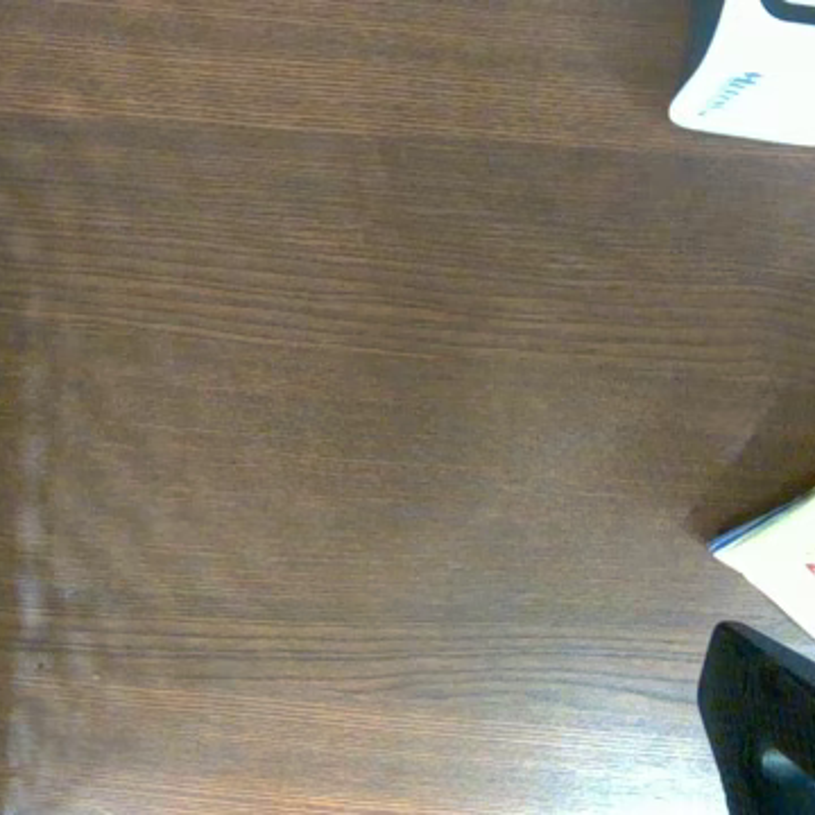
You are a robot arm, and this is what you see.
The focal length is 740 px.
I'm aiming for the white scanner: left or right from here?
right
In the gripper's own coordinates, how far up or down is the white scanner from its approach axis in cm? No need to be exact.
up by 7
Quick check: fingertips to the white scanner, along the approach axis, how far in cm? No need to be exact.
26
